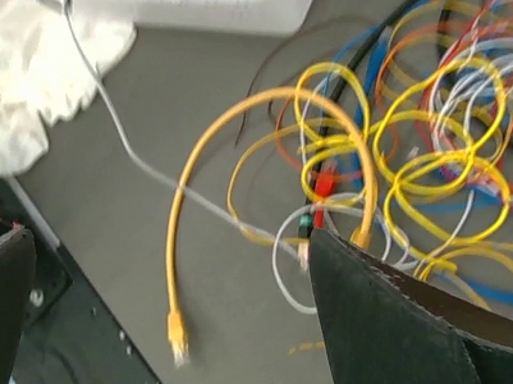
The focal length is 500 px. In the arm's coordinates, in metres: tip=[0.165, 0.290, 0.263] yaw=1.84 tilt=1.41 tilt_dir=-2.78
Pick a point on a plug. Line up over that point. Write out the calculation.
Plug: at (178, 341)
Going straight down, the gripper lands at: (347, 359)
Error right in the image ≈ -0.125 m
Error up in the image ≈ 0.021 m
Image right, in the arm's axes = (cos(yaw), sin(yaw)) = (cos(1.84), sin(1.84)) = (-0.266, 0.964)
Image up, in the arm's axes = (-sin(yaw), cos(yaw)) = (-0.964, -0.266)
Move = error right × image right + error up × image up = -0.125 × (-0.266, 0.964) + 0.021 × (-0.964, -0.266) = (0.013, -0.126) m
Goal = tip + move = (0.165, 0.290) + (0.013, -0.126) = (0.178, 0.164) m
Length of the move = √(0.013² + (-0.126)²) = 0.127 m
Lined up to begin with (within 0.02 m)? 0.127 ≥ 0.02, so no
